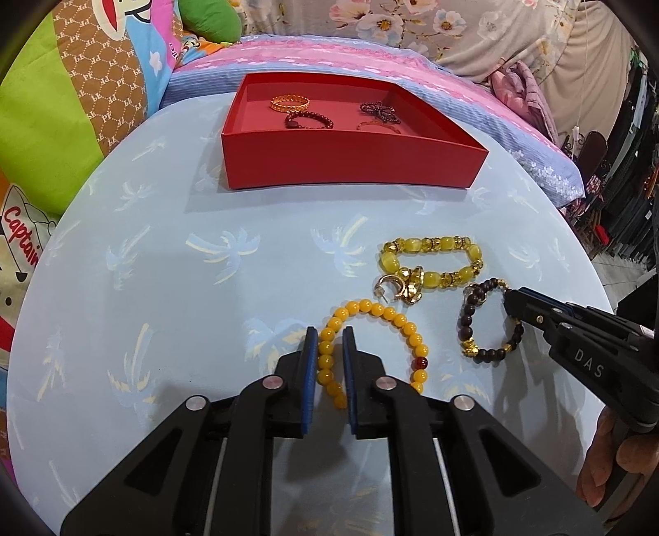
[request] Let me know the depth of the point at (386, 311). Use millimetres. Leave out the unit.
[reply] 139
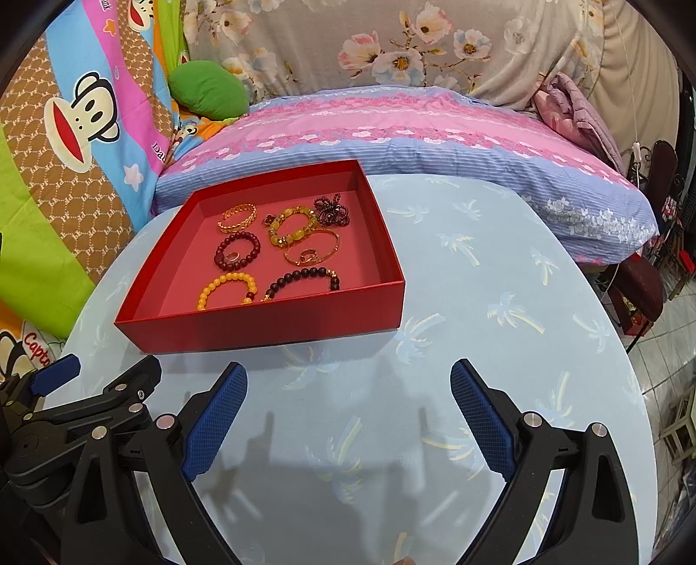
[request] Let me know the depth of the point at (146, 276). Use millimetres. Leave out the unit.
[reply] 217
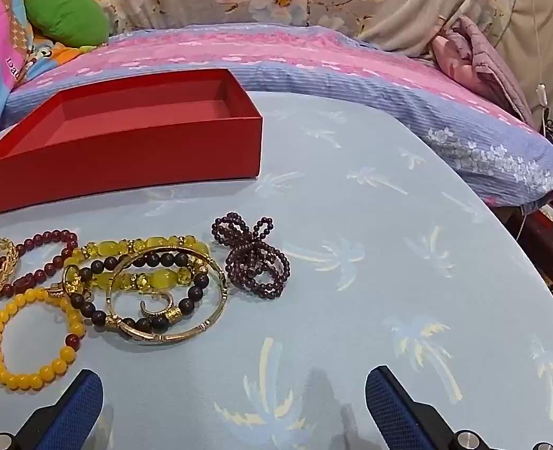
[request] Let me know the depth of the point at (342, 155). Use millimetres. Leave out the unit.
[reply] 313
